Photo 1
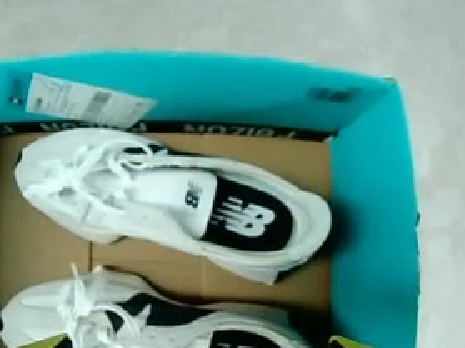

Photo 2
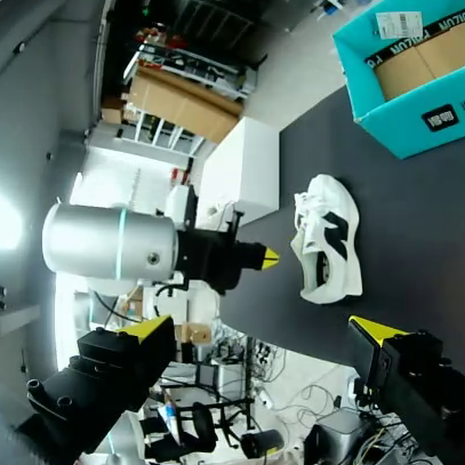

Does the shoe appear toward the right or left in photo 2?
Right
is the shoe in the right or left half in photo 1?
Left
